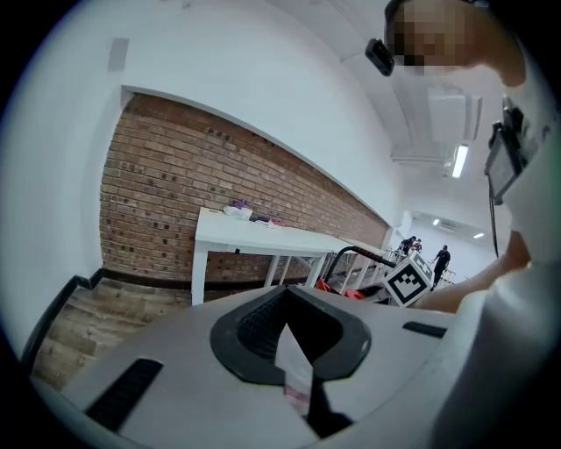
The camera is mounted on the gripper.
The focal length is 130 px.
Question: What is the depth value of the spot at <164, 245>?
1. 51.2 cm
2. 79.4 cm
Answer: 2

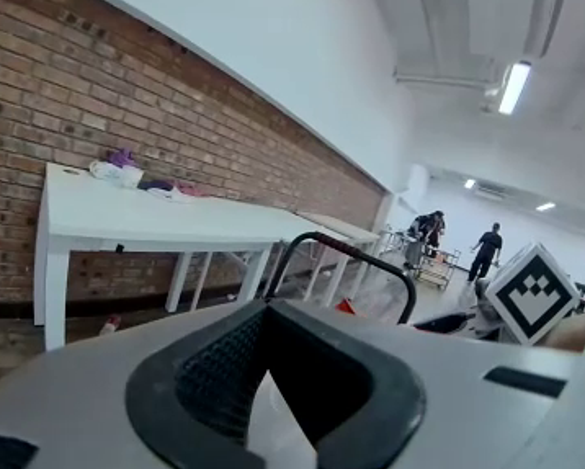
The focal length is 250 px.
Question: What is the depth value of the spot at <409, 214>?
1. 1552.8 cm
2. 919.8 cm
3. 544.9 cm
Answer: 3

